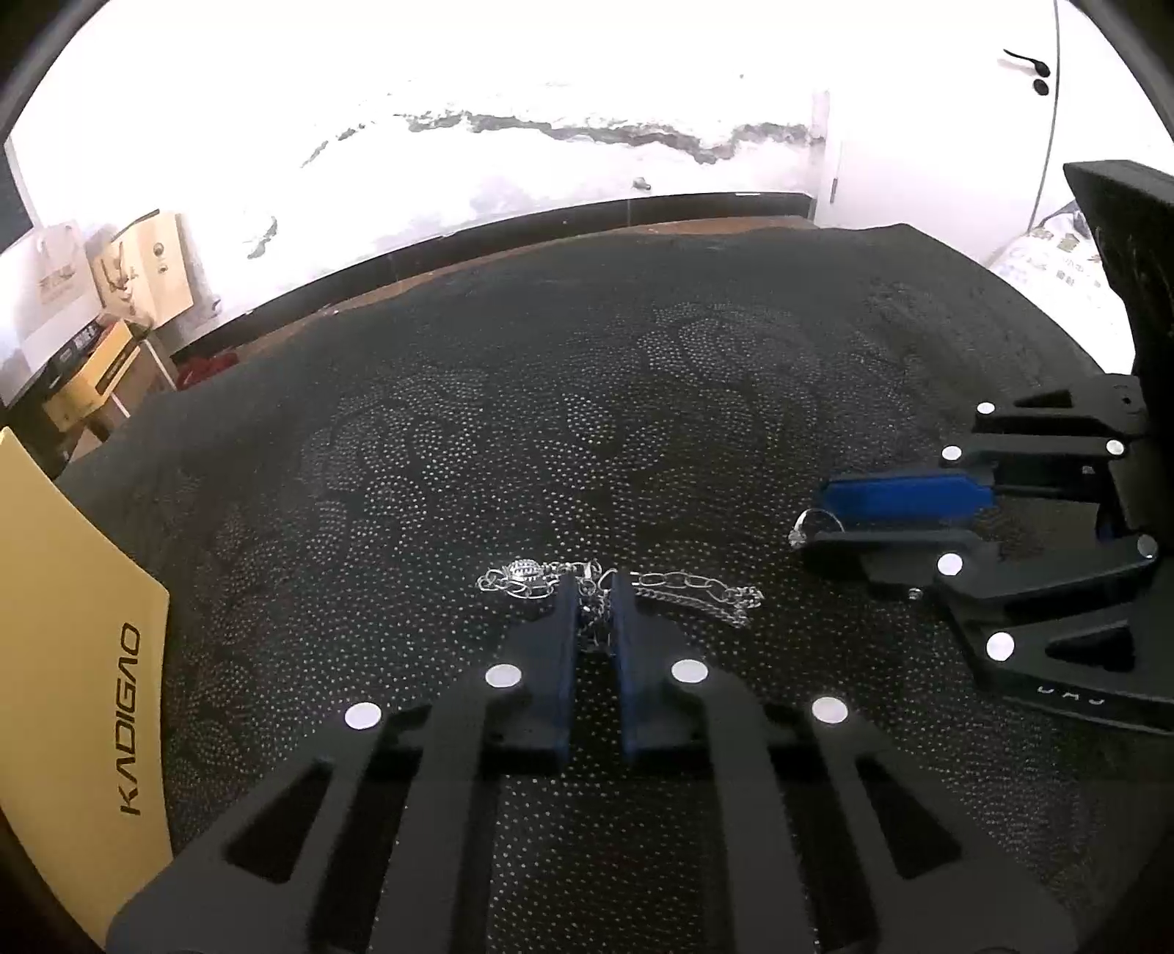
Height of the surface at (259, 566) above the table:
0.0 inches
